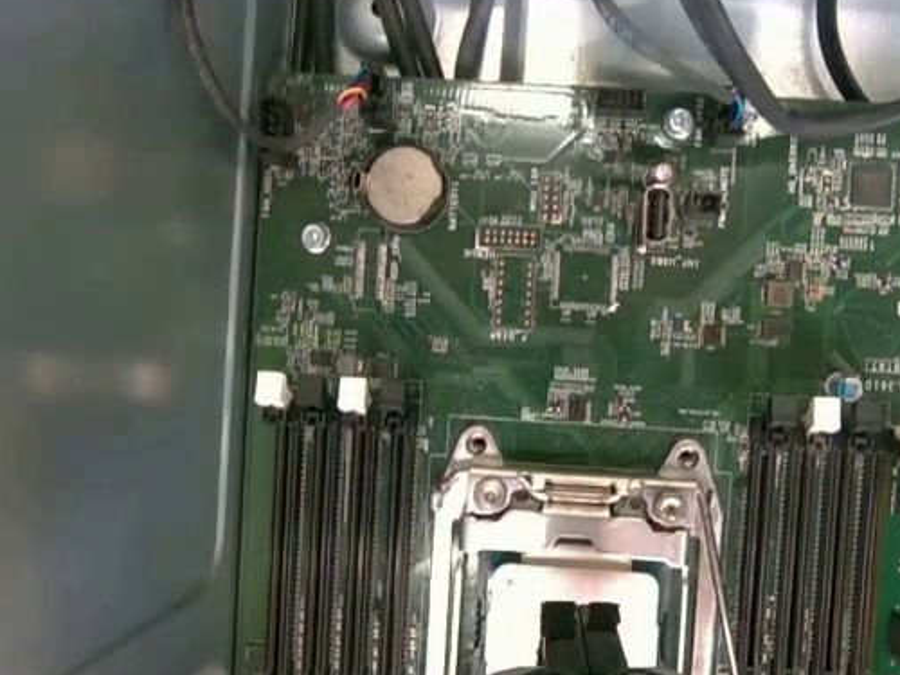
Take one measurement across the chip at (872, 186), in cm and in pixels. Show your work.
Physical size ≈ 1.2 cm
Edges: (872, 164), (872, 209)
Size in pixels = 209 - 164 = 45 px
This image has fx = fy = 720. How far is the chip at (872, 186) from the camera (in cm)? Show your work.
Depth = focal length · physical size / size in pixels = 720 · 1.2 / 45 = 19.2 cm
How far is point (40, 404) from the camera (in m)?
0.12
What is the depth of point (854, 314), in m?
0.19
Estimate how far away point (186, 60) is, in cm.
15.6
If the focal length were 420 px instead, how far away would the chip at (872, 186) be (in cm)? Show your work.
Depth = focal length · physical size / size in pixels = 420 · 1.2 / 45 = 11.2 cm
